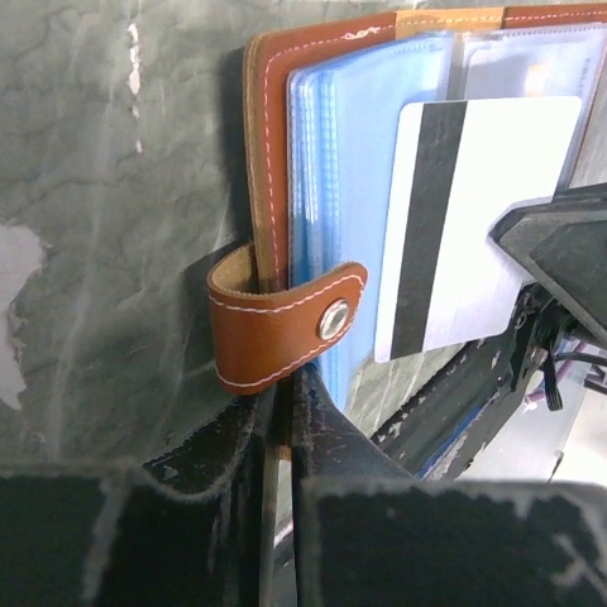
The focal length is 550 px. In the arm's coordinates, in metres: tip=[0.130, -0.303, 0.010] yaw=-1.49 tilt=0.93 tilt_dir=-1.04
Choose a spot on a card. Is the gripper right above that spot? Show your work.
Card: pixel (481, 148)
Where the gripper would land: (273, 362)
Gap right in the picture ≈ 0.056 m
Gap up in the picture ≈ 0.053 m
Picture right, in the arm's axes = (cos(yaw), sin(yaw)) = (cos(-1.49), sin(-1.49)) = (0.081, -0.997)
Picture up, in the arm's axes = (-sin(yaw), cos(yaw)) = (0.997, 0.081)
Move = gap right × picture right + gap up × picture up = 0.056 × (0.081, -0.997) + 0.053 × (0.997, 0.081) = (0.057, -0.052) m
Goal = tip + move = (0.130, -0.303) + (0.057, -0.052) = (0.187, -0.355) m
Distance to move = √(0.057² + (-0.052)²) = 0.077 m
Lined up (within 0.02 m)? 0.077 ≥ 0.02, so no
